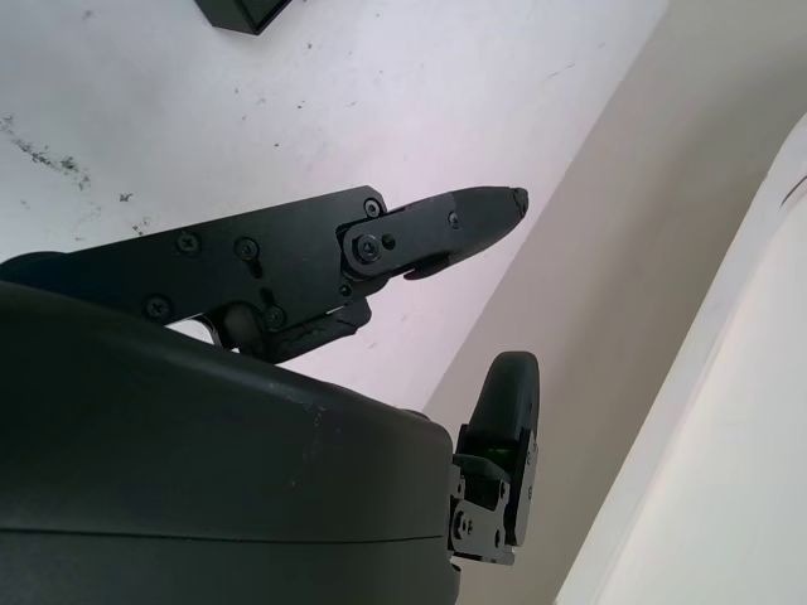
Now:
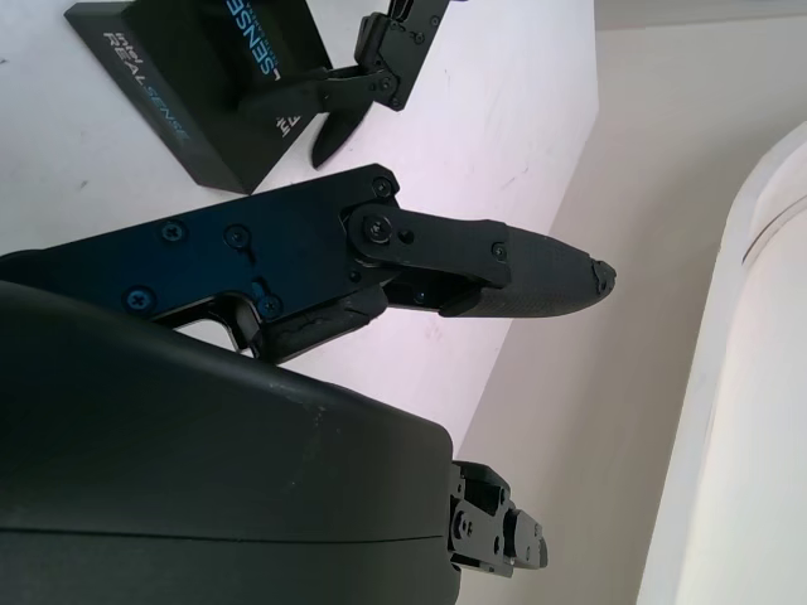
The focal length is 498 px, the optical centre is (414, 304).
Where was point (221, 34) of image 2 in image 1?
out of view
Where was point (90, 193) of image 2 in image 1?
[93, 18]
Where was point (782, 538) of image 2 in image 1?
[754, 466]
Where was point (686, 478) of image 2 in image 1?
[675, 400]
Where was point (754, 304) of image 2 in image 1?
[787, 243]
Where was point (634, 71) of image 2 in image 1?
out of view
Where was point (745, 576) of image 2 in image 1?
[710, 494]
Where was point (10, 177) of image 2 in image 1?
out of view
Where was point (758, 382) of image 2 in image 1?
[770, 321]
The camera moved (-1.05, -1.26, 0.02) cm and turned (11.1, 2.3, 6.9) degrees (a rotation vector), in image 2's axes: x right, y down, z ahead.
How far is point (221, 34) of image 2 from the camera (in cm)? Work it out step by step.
In image 1: out of view, so can't triangulate
Depth ≈ 21.6 cm
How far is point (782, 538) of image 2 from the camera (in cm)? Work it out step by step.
In image 1: (754, 466)
Lens distortion: small
Without the rotation = (754, 466) rotated by (-11.1, -2.3, -6.9) degrees = (774, 530)
Parallax in x = 774 − 782 = -8 px, too small to triangulate
Depth ≈ 68.7 cm
